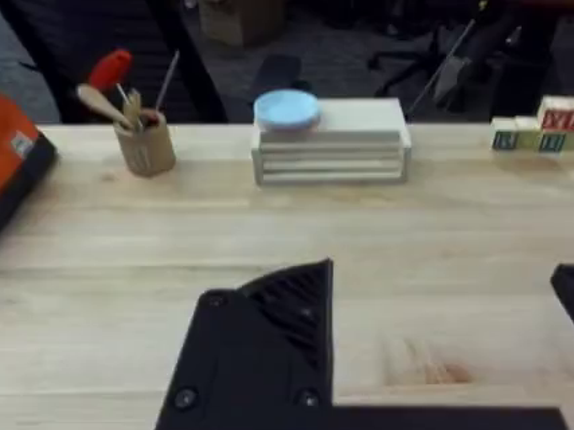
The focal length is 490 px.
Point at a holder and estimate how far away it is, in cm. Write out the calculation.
Pixel: (145, 145)
Edge pixels: (121, 151), (168, 136)
Size in the image = √((168 − 121)² + (151 − 136)²) = 49 px
Real size ≈ 5.7 cm
Distance from the camera = focal length × real size / size in the image = 490 × 5.7 / 49 = 57.0 cm
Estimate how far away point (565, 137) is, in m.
0.640
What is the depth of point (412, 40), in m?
3.137
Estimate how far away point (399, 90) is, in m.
2.630
